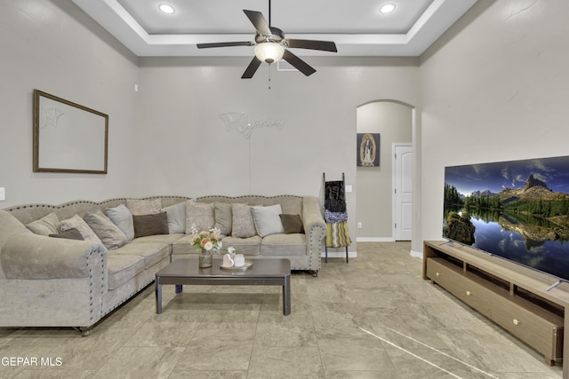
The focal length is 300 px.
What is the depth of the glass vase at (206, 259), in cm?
292.8
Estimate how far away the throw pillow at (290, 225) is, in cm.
428.5
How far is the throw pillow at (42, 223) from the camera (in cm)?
277.7
